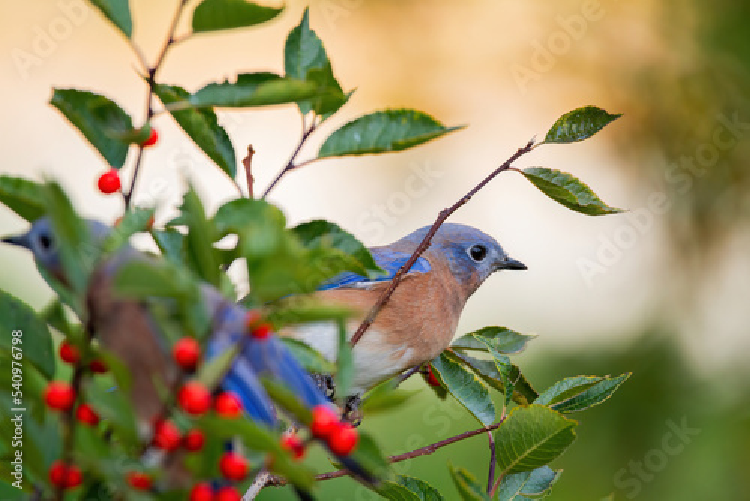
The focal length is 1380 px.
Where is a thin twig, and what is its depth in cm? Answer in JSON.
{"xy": [402, 455], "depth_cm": 60.7}
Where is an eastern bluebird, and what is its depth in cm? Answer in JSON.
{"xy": [153, 350], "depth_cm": 48.6}
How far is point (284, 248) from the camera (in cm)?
42.6
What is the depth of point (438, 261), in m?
0.843
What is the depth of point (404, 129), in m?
0.517
